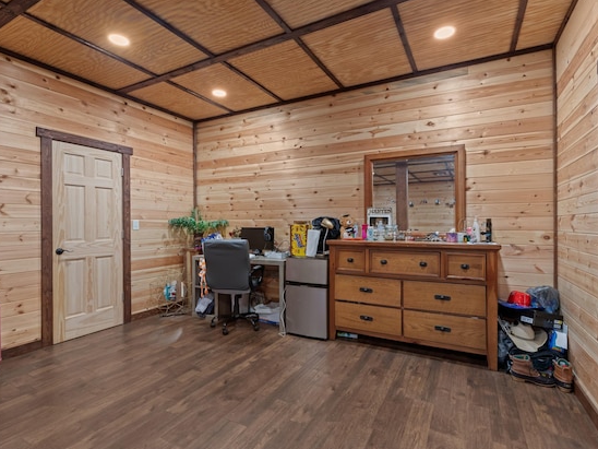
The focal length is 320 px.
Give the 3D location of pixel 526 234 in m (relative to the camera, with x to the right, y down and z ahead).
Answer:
(2.11, 0.09, 2.94)

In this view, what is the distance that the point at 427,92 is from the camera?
3379 mm

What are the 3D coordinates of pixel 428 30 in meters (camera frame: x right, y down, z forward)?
(1.08, -1.62, 2.65)

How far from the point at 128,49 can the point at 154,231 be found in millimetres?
2219

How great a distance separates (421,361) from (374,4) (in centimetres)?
290

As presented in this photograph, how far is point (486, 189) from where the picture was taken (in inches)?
122

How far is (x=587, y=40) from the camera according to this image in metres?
2.09

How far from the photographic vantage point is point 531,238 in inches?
115

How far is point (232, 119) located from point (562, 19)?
12.2 ft

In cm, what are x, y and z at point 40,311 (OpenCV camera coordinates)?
(-256, 86, 314)

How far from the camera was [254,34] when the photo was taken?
2.72 metres

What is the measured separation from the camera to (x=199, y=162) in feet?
16.2

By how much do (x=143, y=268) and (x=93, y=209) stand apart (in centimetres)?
97

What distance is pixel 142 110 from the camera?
13.7 ft

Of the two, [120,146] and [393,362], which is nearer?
[393,362]

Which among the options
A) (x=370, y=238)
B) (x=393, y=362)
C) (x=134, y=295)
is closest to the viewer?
(x=393, y=362)

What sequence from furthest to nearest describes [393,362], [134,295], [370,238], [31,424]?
[134,295], [370,238], [393,362], [31,424]

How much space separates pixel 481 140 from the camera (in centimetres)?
313

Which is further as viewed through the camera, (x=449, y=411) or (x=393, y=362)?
(x=393, y=362)

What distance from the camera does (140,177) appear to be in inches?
163

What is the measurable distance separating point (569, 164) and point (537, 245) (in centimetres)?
78

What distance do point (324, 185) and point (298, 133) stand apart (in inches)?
30.8

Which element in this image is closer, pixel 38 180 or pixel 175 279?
pixel 38 180
